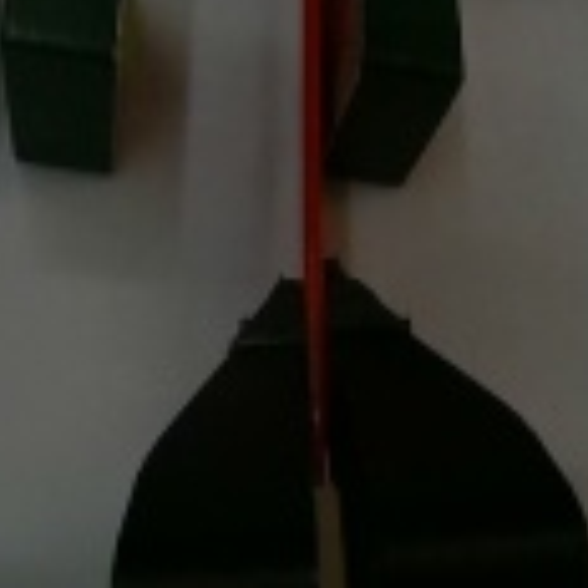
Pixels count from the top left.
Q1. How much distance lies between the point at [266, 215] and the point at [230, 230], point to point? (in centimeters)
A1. 0.7 cm

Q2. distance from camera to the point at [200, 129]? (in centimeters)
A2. 14.5 cm

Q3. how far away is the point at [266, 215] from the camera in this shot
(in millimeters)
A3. 144 mm

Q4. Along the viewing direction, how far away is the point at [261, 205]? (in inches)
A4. 5.7 in

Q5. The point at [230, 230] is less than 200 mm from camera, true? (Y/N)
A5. Y

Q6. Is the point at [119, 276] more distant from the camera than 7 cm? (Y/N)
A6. Y

